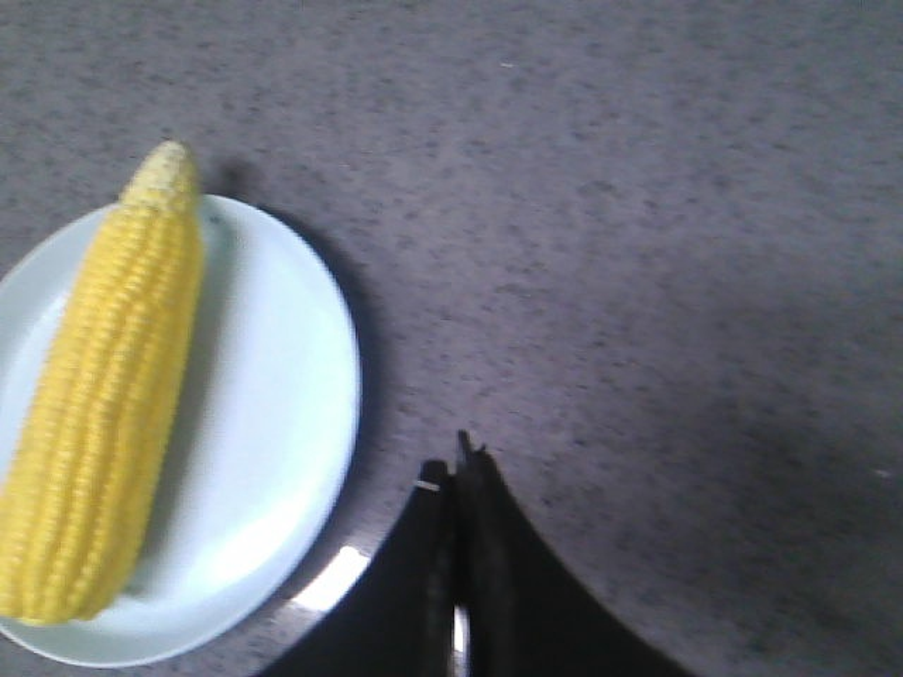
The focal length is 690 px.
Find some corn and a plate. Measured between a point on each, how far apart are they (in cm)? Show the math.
Corn: pixel (76, 497), depth: about 24.3 cm
Plate: pixel (264, 429), depth: about 27.8 cm
Difference across the image: about 5.8 cm
Depth difference = 27.8 - 24.3 = 3.5 cm
Distance = sqrt(difference across the image^2 + depth difference^2) = sqrt(5.8^2 + 3.5^2) = 6.8 cm
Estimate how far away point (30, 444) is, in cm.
24.5
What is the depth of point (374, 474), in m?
0.268
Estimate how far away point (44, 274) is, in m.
0.305
